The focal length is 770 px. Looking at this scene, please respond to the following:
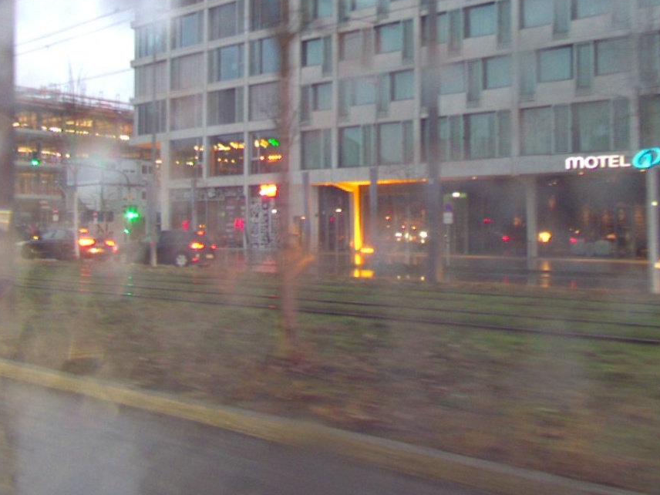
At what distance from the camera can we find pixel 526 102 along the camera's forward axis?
3908 cm

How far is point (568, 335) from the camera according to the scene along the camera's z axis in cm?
914

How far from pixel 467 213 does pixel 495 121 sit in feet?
19.0

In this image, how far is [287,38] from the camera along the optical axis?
6.82 meters

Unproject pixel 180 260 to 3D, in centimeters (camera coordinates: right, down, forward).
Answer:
(-556, 49, 2822)

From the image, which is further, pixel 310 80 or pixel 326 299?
pixel 310 80

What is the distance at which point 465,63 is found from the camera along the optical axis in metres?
41.0

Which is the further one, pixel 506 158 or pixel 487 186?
pixel 487 186

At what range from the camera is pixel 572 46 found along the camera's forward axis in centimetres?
3762

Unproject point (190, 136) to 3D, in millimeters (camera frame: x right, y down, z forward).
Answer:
(-10553, -8193, 57146)

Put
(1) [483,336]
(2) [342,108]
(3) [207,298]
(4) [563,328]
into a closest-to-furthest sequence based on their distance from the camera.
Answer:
1. (1) [483,336]
2. (4) [563,328]
3. (3) [207,298]
4. (2) [342,108]

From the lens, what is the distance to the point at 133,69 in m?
61.4

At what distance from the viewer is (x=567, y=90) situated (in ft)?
124

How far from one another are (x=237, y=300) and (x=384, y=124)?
3210cm

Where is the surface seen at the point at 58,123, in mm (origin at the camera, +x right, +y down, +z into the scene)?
(-10013, -4446, 27686)

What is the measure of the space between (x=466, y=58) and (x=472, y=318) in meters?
32.4

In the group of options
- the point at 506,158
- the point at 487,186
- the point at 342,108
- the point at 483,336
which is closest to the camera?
the point at 483,336

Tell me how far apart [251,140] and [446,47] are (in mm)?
16977

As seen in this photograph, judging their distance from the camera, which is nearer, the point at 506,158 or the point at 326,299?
the point at 326,299

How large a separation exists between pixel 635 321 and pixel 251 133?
44590 mm

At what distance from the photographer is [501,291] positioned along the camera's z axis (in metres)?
16.0

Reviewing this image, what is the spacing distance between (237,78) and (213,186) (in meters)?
7.74

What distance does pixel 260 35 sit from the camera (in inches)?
260
